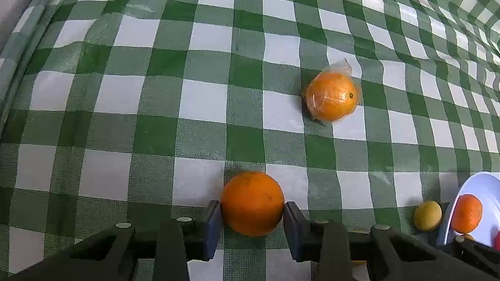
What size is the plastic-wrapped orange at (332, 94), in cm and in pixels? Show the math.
Real span ~ 3.9 cm
Endpoints: (321, 70), (343, 118)
Apparent span = sqrt((343 - 321)**2 + (118 - 70)**2) = 53 px
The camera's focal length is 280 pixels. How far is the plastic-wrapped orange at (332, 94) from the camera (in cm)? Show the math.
Distance from the camera = focal length * real span / apparent span = 280 * 3.9 / 53 = 20.6 cm
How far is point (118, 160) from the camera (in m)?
0.16
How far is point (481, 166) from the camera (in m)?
0.25
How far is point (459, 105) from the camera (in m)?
0.28
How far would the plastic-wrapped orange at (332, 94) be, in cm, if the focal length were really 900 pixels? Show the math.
Distance from the camera = focal length * real span / apparent span = 900 * 3.9 / 53 = 66.2 cm
